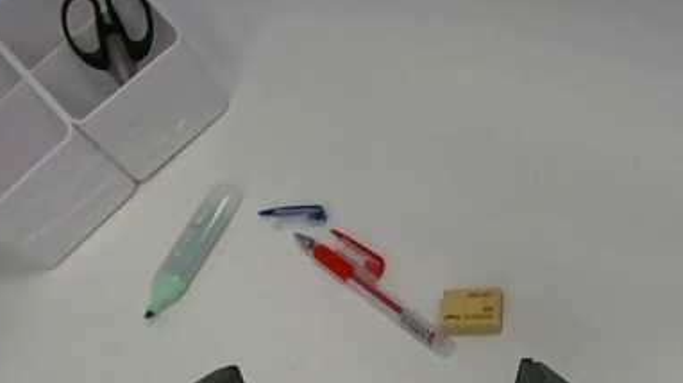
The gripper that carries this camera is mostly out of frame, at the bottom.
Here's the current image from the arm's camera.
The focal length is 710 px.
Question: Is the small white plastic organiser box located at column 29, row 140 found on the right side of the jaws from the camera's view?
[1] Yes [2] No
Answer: 2

